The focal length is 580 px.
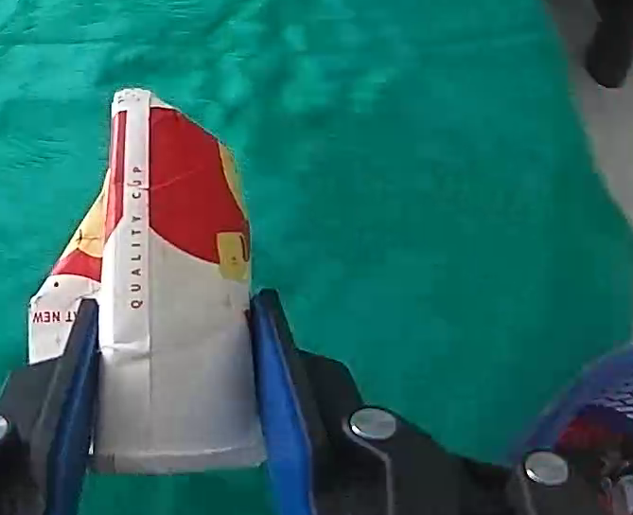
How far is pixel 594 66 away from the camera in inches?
29.47

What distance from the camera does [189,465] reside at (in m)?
0.10

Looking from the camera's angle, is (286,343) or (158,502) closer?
(286,343)

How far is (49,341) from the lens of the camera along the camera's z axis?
0.11m

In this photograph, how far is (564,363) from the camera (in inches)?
7.54

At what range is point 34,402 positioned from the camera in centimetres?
7.9

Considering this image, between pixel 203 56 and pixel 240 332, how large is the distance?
0.526 feet

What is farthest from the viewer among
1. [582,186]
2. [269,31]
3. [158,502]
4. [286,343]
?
[269,31]

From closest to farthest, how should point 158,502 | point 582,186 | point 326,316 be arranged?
point 158,502, point 326,316, point 582,186

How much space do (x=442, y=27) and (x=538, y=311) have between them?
0.12 meters

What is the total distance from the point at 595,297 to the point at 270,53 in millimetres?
164

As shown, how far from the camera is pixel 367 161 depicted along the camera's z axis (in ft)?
0.69

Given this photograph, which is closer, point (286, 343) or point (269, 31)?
point (286, 343)

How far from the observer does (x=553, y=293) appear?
193 mm

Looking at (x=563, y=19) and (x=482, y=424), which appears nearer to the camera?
(x=482, y=424)

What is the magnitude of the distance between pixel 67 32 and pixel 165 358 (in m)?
0.21

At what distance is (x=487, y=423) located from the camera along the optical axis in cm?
17.8

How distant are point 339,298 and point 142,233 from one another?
0.09 meters

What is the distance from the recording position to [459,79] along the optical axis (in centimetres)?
22.4

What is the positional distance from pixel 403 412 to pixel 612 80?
2.486 feet

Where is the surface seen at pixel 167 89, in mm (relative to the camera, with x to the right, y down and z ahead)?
(-60, -69, 227)

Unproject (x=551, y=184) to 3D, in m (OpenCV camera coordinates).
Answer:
(0.090, -0.024, 0.207)

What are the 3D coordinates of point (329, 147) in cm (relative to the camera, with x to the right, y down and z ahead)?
(0.5, -4.0, 21.4)
